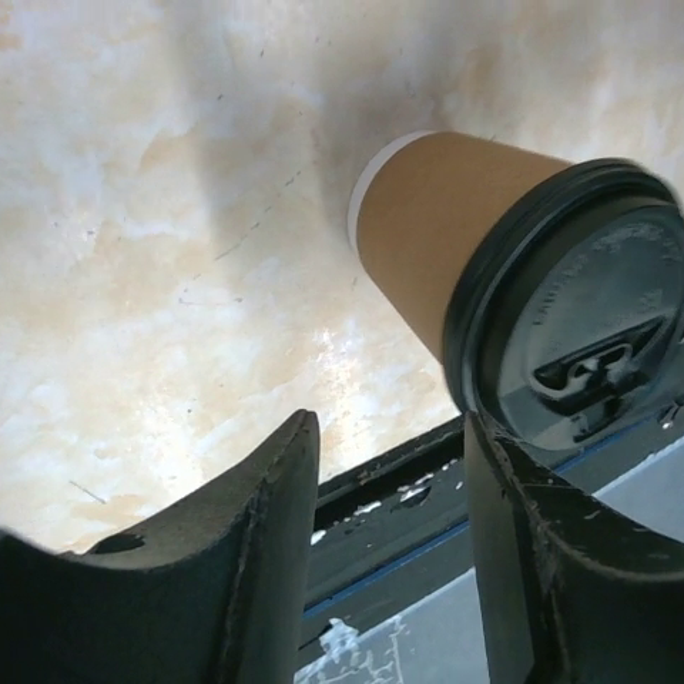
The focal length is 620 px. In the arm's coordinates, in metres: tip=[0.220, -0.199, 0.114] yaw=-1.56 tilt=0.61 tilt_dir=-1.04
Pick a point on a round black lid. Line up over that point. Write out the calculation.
Round black lid: pixel (567, 307)
Spot straight below the gripper: (246, 264)
Offset right in the picture ≈ 0.053 m
Offset up in the picture ≈ 0.017 m, after correcting for the viewing angle (in raw pixels, the point is below the landing spot)
Picture right, in the arm's axes = (cos(yaw), sin(yaw)) = (cos(-1.56), sin(-1.56)) = (0.011, -1.000)
Picture up, in the arm's axes = (-sin(yaw), cos(yaw)) = (1.000, 0.011)
Move = offset right · picture right + offset up · picture up = 0.053 · (0.011, -1.000) + 0.017 · (1.000, 0.011) = (0.018, -0.053) m
New position = tip + move = (0.220, -0.199) + (0.018, -0.053) = (0.238, -0.252) m
Length of the move = √(0.018² + (-0.053)²) = 0.056 m
Lined up to begin with (within 0.02 m)? 0.056 ≥ 0.02, so no
